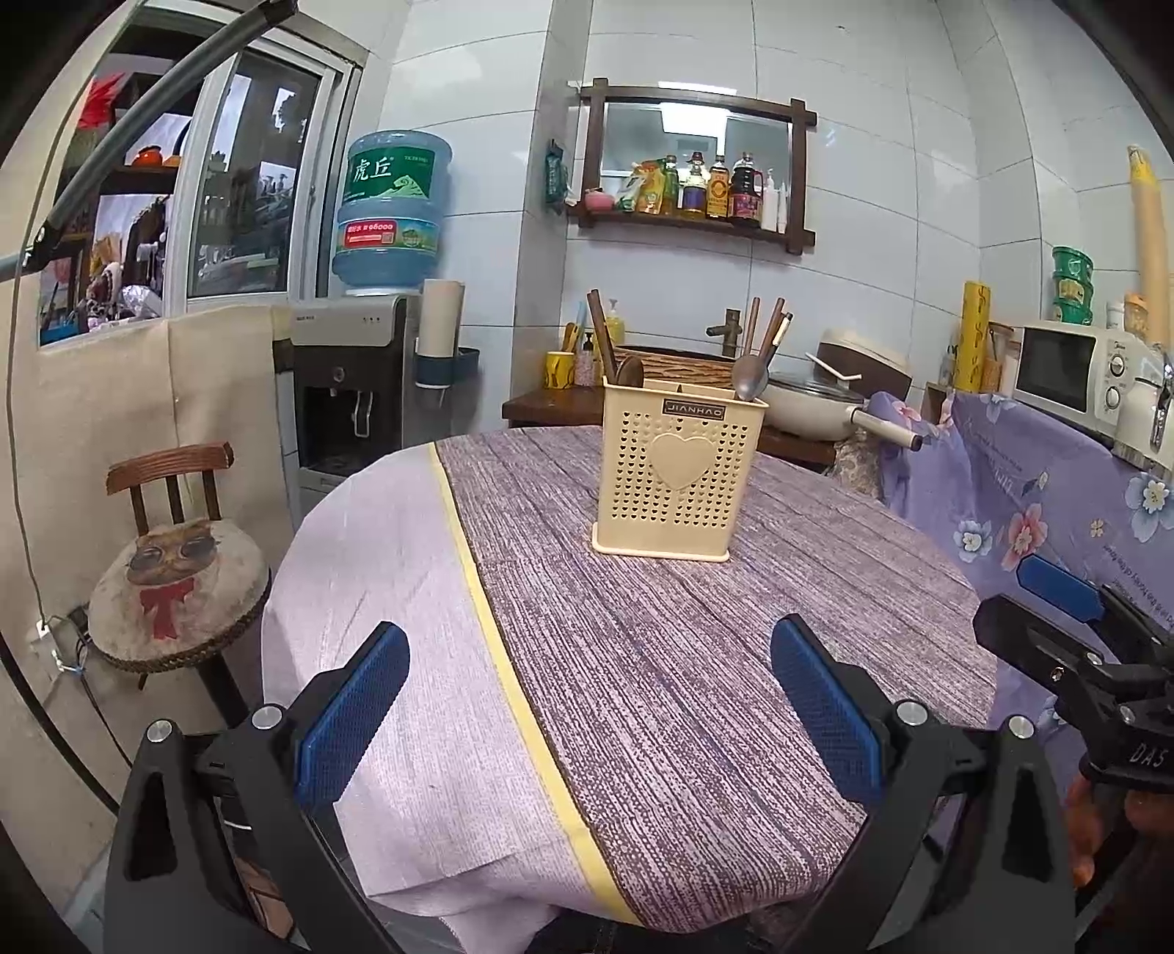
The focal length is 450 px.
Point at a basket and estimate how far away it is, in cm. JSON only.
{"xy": [679, 445], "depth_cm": 36.9}
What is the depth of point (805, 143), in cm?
97.9
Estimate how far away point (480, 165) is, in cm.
88.3
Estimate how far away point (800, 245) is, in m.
1.106
